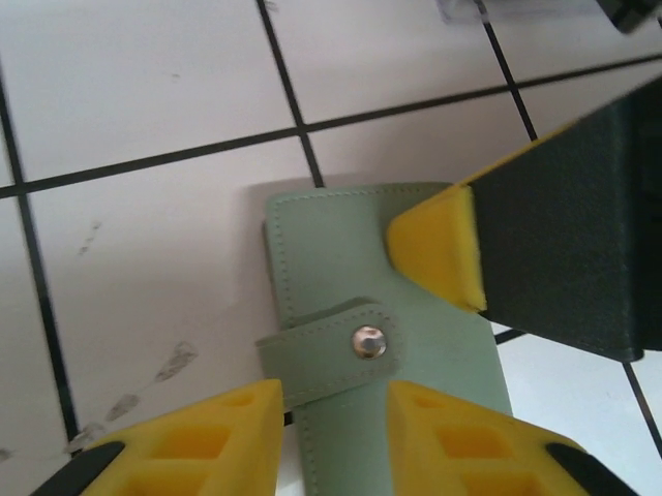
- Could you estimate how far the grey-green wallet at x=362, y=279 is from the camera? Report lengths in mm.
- That's 136 mm.
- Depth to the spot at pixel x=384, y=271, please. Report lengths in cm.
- Roughly 13.8 cm from the viewpoint.
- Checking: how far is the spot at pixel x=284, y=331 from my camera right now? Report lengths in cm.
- Looks like 12.5 cm.
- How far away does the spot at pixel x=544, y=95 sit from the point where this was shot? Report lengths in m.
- Close to 0.185 m.
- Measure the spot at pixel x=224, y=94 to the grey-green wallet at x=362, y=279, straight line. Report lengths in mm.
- Around 88 mm.
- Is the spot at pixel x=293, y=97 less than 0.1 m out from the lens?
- no
